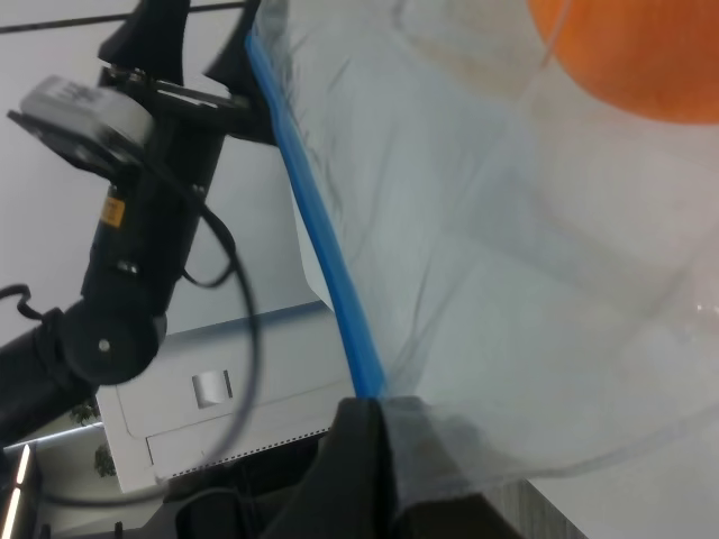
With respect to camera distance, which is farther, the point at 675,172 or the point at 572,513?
the point at 572,513

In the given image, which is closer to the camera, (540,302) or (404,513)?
(404,513)

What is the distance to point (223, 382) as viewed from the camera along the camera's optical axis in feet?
4.484

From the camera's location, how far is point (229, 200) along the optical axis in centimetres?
83.6

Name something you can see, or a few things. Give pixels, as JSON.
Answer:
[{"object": "orange", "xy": [640, 57]}, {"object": "strip", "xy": [327, 253]}]

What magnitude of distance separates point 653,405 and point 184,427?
3.934ft

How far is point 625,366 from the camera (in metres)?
0.307

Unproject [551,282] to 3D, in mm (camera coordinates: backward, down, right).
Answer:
(-343, 6, 94)

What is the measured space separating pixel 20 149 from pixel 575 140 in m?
0.643

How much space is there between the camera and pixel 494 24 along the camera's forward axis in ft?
1.138

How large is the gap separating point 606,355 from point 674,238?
2.83 inches

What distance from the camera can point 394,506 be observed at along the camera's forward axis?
88 mm

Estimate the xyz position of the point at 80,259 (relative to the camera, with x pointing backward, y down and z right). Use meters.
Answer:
(-0.801, -0.012, -0.327)

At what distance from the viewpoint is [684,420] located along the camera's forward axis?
28.2 cm

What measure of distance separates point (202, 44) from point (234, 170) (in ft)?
0.476

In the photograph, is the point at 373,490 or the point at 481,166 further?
the point at 481,166

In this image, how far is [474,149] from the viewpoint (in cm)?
38.4

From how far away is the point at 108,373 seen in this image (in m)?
0.398
